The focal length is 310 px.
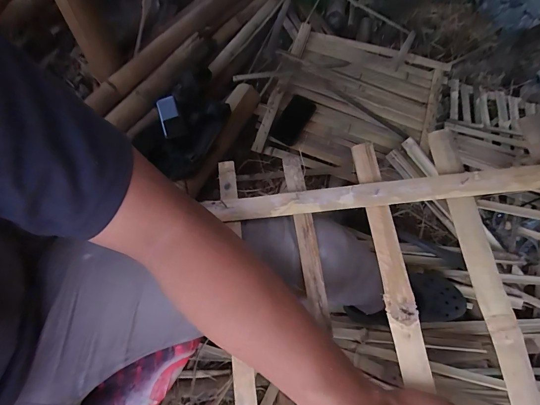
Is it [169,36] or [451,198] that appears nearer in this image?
[451,198]

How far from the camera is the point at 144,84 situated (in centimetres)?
84.2

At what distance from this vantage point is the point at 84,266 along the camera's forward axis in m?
0.354

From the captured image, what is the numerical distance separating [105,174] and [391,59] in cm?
98.9

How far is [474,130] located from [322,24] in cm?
63.1

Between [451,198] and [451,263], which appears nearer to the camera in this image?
[451,198]

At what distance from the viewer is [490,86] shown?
4.037ft

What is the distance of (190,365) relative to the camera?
0.662 meters

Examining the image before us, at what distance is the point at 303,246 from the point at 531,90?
1.336m

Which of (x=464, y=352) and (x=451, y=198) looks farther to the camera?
(x=464, y=352)

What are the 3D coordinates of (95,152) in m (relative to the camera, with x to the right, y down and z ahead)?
(-0.117, -0.034, 0.206)

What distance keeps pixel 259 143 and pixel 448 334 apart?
2.245 feet

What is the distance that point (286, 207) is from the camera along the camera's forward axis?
33.0cm

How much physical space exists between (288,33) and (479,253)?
39.81 inches

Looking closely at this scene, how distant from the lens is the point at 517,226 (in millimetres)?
846

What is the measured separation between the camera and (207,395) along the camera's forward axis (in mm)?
638

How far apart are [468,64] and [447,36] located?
0.556 ft

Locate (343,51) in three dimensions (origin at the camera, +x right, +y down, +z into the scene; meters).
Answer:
(0.235, -0.487, 0.992)

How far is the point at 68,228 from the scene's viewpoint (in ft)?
0.737

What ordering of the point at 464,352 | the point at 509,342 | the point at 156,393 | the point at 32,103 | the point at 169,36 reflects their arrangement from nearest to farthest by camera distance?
1. the point at 32,103
2. the point at 509,342
3. the point at 156,393
4. the point at 464,352
5. the point at 169,36

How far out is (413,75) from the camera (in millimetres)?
1014

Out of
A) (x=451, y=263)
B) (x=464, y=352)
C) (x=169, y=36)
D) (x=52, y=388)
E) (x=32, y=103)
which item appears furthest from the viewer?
(x=169, y=36)

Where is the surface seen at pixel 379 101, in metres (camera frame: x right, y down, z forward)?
(0.343, -0.318, 0.966)
